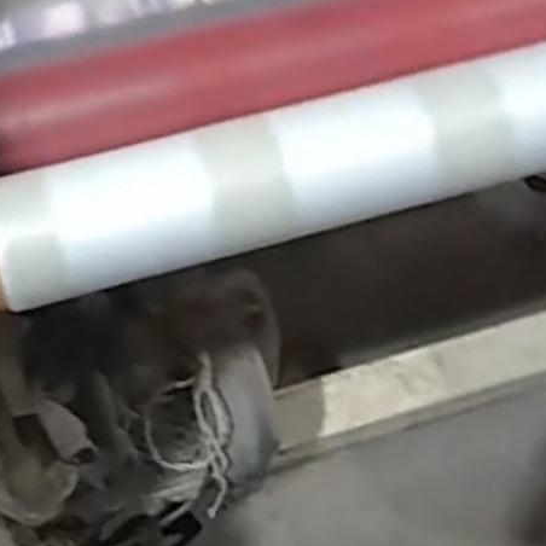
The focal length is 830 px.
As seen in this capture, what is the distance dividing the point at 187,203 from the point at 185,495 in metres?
0.697

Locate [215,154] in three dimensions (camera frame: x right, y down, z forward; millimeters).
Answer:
(-37, -75, 524)

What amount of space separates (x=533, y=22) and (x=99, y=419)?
2.133 ft

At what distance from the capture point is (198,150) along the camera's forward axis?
20.51 inches

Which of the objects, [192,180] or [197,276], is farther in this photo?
[197,276]

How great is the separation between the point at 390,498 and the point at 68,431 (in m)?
0.733

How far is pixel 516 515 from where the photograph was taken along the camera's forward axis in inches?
59.11

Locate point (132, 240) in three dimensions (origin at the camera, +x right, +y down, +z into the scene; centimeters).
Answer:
(-8.9, -2.0, 52.1)

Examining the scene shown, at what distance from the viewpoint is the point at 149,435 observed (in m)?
1.060

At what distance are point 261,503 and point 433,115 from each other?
1.144 metres

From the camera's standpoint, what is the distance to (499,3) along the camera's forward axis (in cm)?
62.0

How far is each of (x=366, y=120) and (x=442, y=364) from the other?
98.9cm

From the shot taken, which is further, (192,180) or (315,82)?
(315,82)

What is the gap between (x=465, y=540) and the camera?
4.827 ft

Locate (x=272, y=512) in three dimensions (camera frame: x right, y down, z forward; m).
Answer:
(-0.005, 0.431, 1.554)

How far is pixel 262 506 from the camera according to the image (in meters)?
1.560

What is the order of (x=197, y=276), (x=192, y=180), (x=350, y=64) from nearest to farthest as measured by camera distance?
1. (x=192, y=180)
2. (x=350, y=64)
3. (x=197, y=276)

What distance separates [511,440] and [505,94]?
105.1 cm

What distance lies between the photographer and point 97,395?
3.266ft

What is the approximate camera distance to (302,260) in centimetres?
179.6

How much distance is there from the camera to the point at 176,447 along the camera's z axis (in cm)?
107.1

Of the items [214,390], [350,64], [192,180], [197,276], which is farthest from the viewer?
[197,276]

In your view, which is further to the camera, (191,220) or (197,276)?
(197,276)
